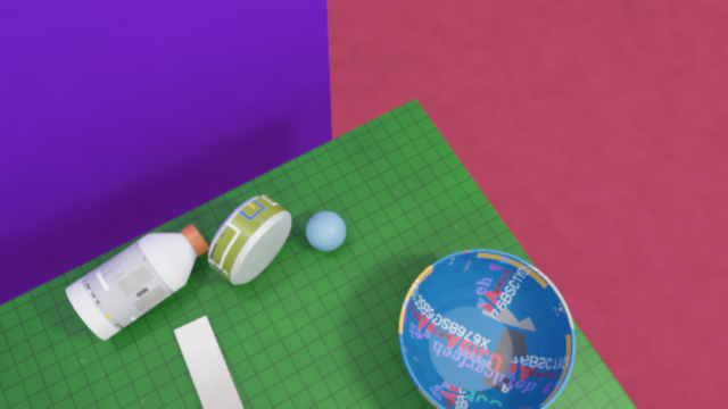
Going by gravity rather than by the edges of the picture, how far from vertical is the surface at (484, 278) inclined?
~29 deg
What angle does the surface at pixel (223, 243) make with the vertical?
~55 deg
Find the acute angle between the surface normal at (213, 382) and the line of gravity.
~0 deg
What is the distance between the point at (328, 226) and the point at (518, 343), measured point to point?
~21.4 centimeters
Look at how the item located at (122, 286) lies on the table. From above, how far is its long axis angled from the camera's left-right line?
~39 deg
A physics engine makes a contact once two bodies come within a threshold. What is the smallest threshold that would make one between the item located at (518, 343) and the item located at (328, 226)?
~9.3 centimeters
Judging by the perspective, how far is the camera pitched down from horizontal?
~67 deg
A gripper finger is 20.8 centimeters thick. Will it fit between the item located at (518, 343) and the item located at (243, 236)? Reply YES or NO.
NO
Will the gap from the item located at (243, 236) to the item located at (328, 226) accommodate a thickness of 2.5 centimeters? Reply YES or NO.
NO
